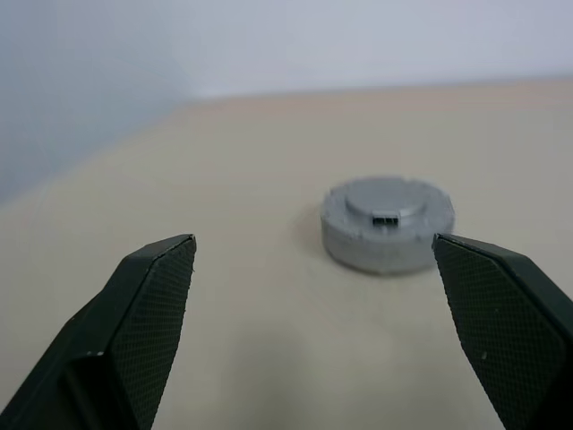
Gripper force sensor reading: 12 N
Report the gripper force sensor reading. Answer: 12 N
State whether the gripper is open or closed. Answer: The gripper is open.
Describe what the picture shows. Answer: A round grey object with a raised centre and a small dark slot sits on a pale beige surface, with two black ridged gripper fingers in the foreground.
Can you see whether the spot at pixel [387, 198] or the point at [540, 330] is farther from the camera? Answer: The spot at pixel [387, 198]
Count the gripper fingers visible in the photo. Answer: Two
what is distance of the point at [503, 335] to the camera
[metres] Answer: Roughly 0.070 m
